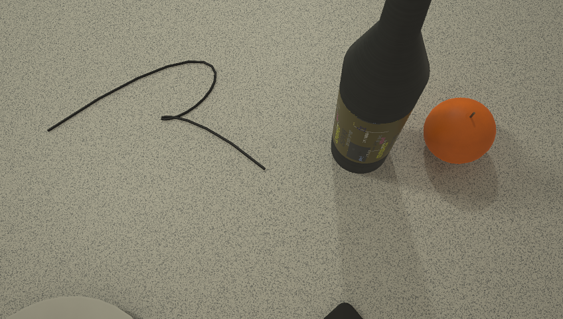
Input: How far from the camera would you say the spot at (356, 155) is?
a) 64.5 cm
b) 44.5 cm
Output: b) 44.5 cm
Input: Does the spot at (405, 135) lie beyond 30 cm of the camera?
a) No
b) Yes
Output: b) Yes
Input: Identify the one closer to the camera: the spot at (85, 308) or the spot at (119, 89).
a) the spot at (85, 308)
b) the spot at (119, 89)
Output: a) the spot at (85, 308)
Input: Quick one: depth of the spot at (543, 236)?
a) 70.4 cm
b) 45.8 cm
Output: b) 45.8 cm
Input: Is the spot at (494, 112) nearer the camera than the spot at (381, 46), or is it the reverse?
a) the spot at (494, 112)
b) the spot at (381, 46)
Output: b) the spot at (381, 46)
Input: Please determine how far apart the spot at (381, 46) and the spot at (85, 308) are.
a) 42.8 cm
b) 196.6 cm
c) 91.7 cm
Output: a) 42.8 cm
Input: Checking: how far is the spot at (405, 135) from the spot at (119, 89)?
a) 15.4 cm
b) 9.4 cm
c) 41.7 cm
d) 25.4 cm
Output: c) 41.7 cm
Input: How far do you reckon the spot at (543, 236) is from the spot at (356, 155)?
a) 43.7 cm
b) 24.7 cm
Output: b) 24.7 cm
